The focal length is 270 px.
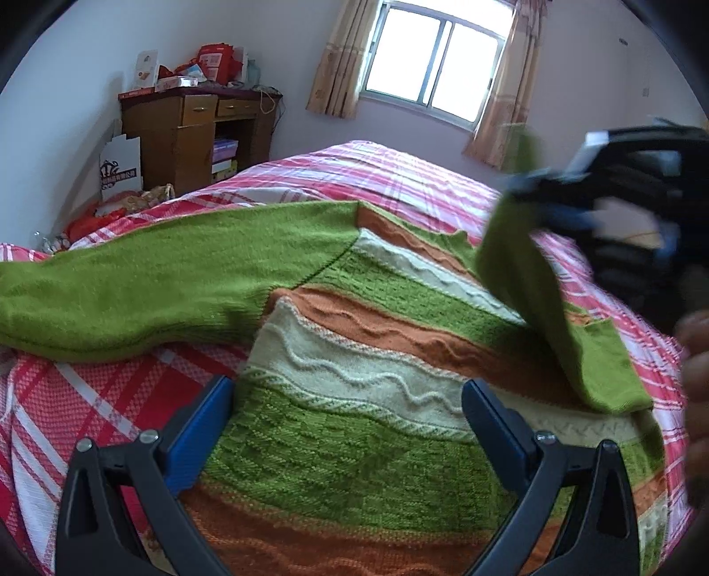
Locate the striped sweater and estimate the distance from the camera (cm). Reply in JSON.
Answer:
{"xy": [355, 398], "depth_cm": 10.6}

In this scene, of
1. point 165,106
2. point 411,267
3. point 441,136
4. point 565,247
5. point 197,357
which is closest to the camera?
point 197,357

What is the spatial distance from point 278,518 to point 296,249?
0.155 metres

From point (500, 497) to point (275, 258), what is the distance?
0.592ft

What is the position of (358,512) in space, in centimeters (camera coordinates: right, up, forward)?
(0.4, -7.4, 7.4)

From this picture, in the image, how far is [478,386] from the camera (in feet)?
0.318

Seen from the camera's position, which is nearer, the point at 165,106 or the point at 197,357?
the point at 197,357

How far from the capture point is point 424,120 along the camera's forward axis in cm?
158.8

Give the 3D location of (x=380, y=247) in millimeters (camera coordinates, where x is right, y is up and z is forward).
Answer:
(25, 40, 198)

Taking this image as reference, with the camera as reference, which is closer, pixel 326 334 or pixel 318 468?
pixel 318 468

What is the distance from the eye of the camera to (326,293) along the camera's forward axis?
0.148 meters

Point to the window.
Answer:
(432,66)

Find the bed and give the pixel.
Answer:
[399,177]

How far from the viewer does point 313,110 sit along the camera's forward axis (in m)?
1.602

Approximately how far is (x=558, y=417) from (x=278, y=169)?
479mm

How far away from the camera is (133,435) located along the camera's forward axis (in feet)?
0.237

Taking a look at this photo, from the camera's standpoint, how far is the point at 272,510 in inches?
2.63

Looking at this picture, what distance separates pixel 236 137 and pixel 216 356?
6.571 ft

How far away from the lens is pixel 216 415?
3.28 inches

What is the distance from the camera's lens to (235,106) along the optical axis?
123.1 centimetres
